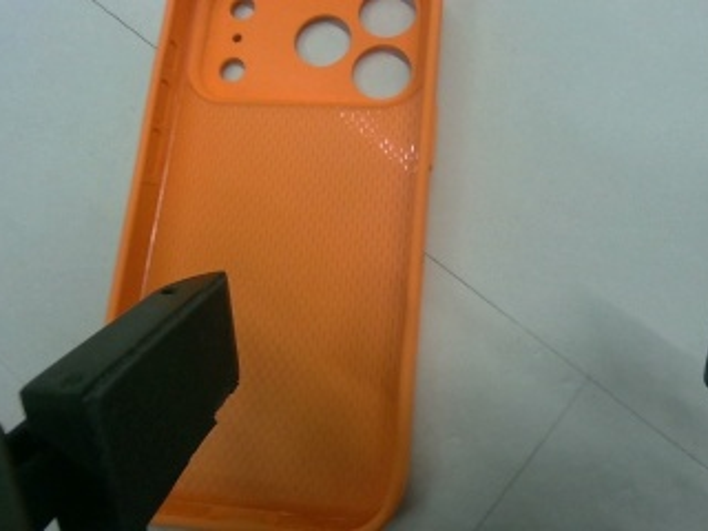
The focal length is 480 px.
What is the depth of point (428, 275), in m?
0.125
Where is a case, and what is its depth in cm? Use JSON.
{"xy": [288, 255], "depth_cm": 12.7}
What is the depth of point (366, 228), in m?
0.127
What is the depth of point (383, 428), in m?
0.117
